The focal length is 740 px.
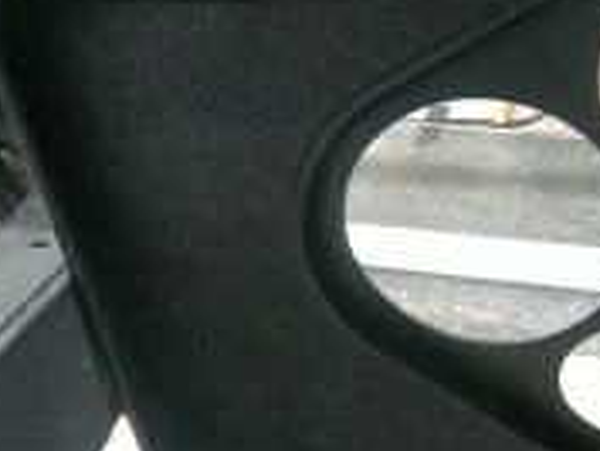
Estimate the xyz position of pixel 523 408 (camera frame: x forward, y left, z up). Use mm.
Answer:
(72, -23, -19)

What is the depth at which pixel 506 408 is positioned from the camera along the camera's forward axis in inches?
2.83

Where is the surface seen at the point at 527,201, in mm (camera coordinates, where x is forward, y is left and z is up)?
(1316, -415, 43)

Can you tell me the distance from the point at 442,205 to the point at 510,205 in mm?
124

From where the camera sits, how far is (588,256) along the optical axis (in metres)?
1.195

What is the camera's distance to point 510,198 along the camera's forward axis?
4.379ft

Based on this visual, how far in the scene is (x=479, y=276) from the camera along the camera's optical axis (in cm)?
121.1

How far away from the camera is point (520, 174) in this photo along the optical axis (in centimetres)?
137.3

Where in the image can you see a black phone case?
[361,378]

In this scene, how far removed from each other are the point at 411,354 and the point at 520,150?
1423 mm

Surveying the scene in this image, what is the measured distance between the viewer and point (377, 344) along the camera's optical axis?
0.234 ft

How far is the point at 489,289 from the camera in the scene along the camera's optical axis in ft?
3.877

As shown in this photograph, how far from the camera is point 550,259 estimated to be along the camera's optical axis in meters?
1.207
